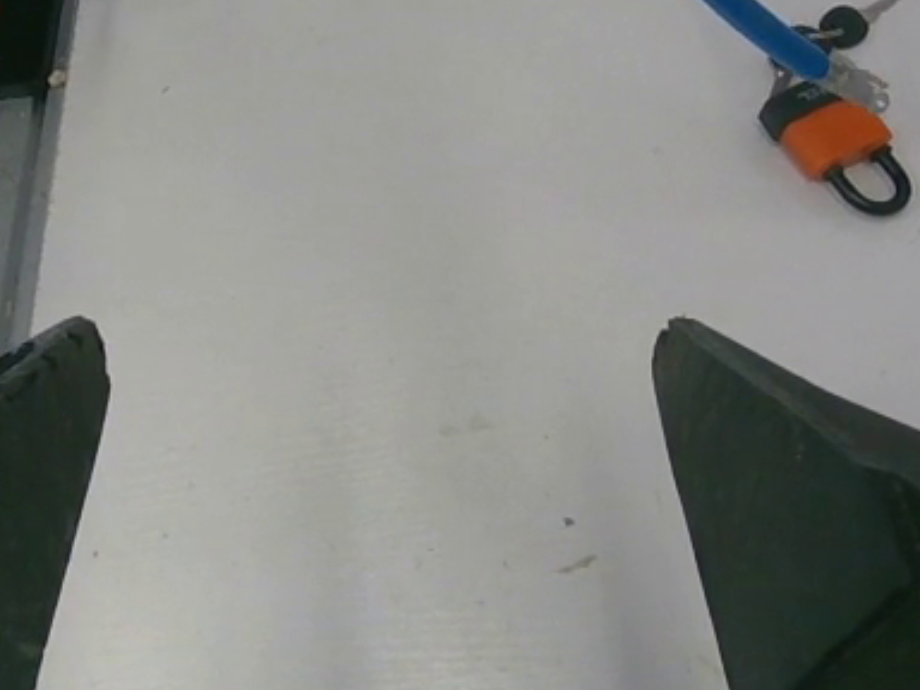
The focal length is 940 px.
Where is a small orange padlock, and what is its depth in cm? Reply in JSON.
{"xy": [822, 128], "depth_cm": 42.5}
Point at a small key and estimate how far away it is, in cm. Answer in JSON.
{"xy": [844, 29], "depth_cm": 47.4}
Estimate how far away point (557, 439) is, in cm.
38.3
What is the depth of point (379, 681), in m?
0.342
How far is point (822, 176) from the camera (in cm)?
42.6
